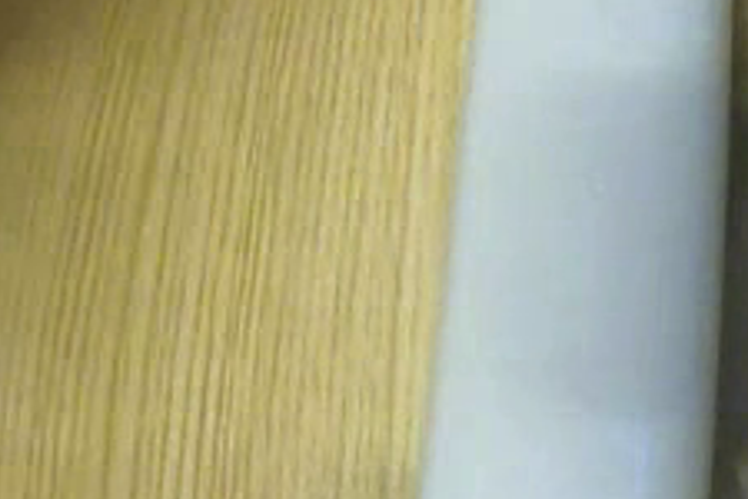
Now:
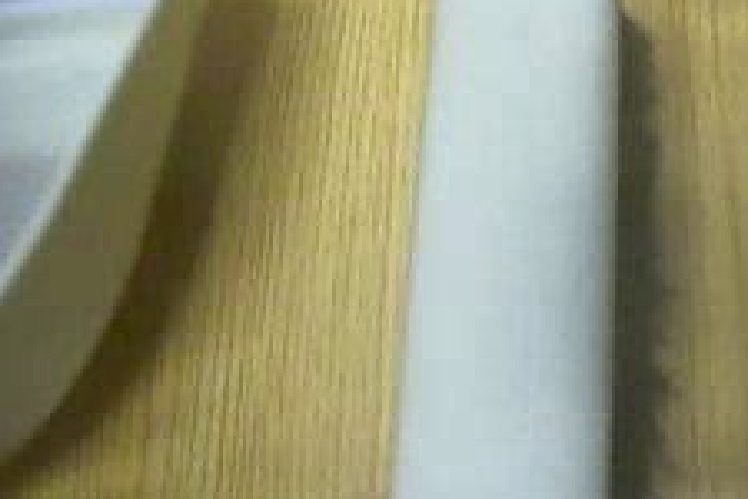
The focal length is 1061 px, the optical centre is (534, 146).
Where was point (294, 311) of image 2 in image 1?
[296, 297]
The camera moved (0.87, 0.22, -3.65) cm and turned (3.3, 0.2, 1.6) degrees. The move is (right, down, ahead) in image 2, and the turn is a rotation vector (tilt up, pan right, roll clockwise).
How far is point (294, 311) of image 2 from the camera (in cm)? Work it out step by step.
Match in image 1: (296, 297)
Lens distortion: too large to triangulate
Depth ≈ 20.8 cm
